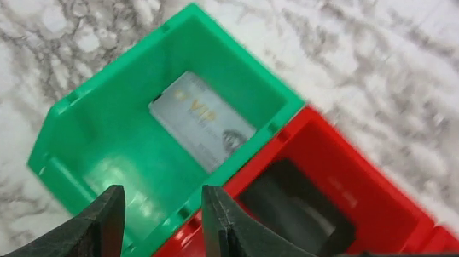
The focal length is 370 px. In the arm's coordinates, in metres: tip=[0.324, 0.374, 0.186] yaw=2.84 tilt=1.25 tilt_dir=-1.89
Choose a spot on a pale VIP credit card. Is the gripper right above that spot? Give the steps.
Pale VIP credit card: at (197, 117)
Going straight down, the gripper lands at: (161, 228)
Gap right in the picture ≈ 0.033 m
Gap up in the picture ≈ 0.112 m
Picture right, in the arm's axes = (cos(yaw), sin(yaw)) = (cos(2.84), sin(2.84)) = (-0.955, 0.297)
Picture up, in the arm's axes = (-sin(yaw), cos(yaw)) = (-0.297, -0.955)
Move = gap right * picture right + gap up * picture up = 0.033 * (-0.955, 0.297) + 0.112 * (-0.297, -0.955) = (-0.065, -0.097) m
Target = tip + move = (0.324, 0.374) + (-0.065, -0.097) = (0.259, 0.277) m
Distance to move = sqrt((-0.065)^2 + (-0.097)^2) = 0.117 m
Lined up (within 0.02 m)? 0.117 >= 0.02, so no
